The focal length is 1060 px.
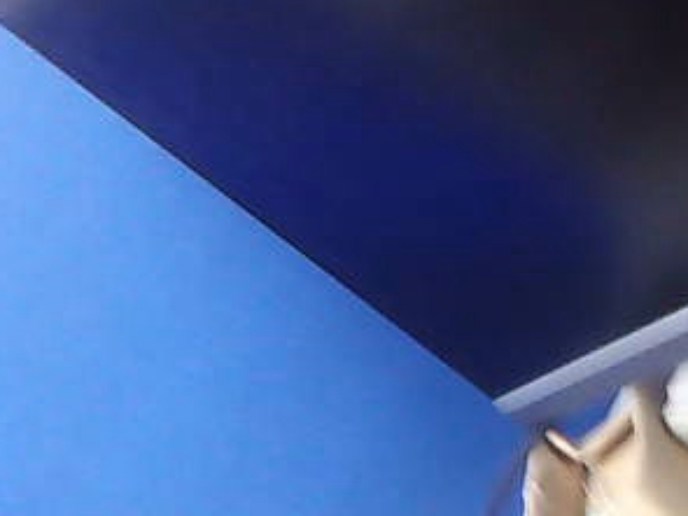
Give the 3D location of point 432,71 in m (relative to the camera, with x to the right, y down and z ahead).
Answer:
(0.022, -0.046, 0.262)

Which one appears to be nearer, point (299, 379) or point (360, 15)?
point (360, 15)

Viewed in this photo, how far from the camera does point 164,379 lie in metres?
0.58

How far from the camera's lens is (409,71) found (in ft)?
0.88

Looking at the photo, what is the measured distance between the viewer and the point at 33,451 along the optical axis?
55.7 cm

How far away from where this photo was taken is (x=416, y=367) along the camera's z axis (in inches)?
24.90

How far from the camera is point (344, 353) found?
2.035 feet

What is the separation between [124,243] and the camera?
0.59m

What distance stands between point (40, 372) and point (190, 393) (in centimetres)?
7.5

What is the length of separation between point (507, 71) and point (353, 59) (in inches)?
1.80

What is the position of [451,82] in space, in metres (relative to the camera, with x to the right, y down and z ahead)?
(0.026, -0.043, 0.262)

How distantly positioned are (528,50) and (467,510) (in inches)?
17.03

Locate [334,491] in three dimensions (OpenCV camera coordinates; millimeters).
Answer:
(-6, 132, 601)

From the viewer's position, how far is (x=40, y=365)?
1.860 ft

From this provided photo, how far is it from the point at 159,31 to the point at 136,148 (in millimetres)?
299

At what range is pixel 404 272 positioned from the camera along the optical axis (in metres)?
0.34

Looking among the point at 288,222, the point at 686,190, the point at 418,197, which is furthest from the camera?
the point at 288,222

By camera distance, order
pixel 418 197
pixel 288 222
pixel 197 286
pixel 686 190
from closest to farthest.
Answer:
pixel 686 190, pixel 418 197, pixel 288 222, pixel 197 286

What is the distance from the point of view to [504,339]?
339mm

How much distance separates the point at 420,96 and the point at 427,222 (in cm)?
5.1

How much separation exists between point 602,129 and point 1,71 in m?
0.42

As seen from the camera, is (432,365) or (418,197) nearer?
(418,197)
